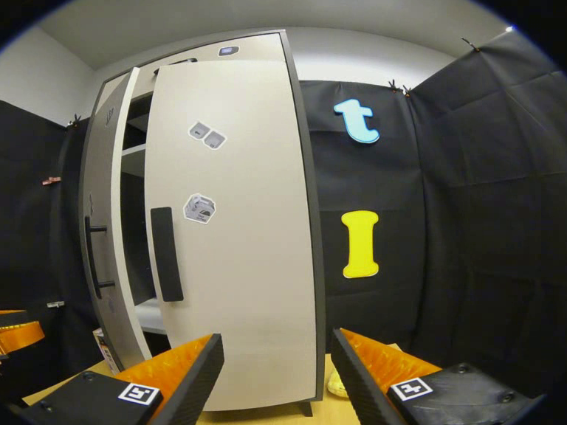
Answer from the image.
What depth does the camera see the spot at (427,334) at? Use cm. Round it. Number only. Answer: 90
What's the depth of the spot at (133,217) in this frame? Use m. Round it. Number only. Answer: 0.59
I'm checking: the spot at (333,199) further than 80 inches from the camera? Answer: no
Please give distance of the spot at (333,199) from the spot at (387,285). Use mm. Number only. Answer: 539
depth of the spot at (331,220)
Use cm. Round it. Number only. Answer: 104
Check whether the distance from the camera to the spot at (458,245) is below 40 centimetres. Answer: no
